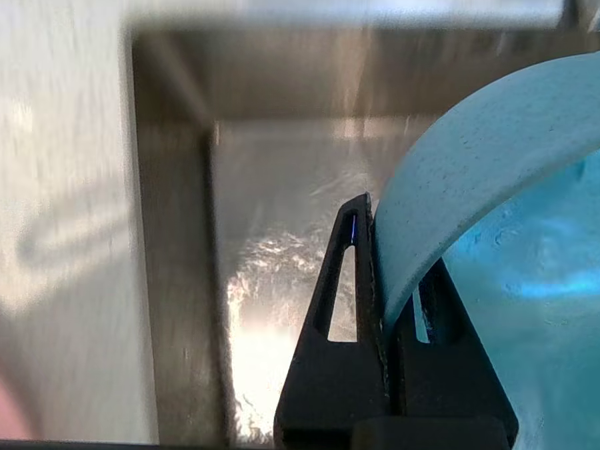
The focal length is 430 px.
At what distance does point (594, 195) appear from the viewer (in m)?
0.148

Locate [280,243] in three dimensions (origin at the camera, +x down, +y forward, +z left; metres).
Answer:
(0.019, 0.440, 0.019)

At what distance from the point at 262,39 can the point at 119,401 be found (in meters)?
0.226

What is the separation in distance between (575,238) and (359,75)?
22.2 cm

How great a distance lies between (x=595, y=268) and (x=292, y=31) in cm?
21.1

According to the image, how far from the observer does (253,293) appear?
0.438 metres

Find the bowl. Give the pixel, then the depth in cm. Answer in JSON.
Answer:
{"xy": [570, 285], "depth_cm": 16.3}

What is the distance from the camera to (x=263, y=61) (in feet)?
1.009

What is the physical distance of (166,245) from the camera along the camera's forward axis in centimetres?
27.9

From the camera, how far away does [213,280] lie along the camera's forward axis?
42.4cm

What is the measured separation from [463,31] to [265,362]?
343mm

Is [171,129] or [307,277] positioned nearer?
[171,129]

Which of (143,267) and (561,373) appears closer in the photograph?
(561,373)

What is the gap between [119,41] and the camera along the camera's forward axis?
241mm

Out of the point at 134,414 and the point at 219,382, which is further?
the point at 219,382

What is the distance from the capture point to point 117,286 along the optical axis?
9.30 inches

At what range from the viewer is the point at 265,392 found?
0.440m

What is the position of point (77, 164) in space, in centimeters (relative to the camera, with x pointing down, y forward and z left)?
(-3.2, 23.9, 11.7)
